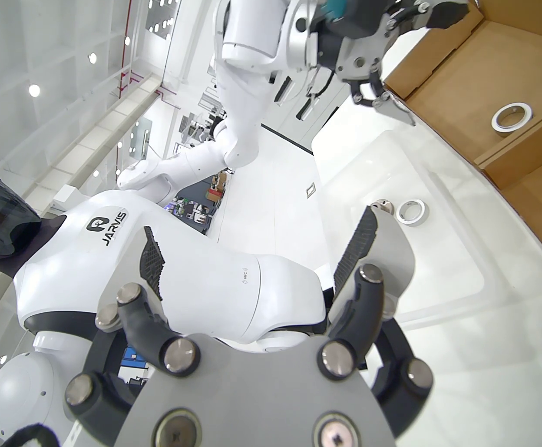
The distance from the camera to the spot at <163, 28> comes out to 4.38 meters.
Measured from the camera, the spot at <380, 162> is 0.48 meters away.
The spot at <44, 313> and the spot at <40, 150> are 5.32 meters apart.
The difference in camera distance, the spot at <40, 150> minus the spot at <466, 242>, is 3.16 meters.
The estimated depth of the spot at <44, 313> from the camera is 0.29 meters.
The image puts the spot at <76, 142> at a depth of 4.05 meters.
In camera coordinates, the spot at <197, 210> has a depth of 4.69 meters.
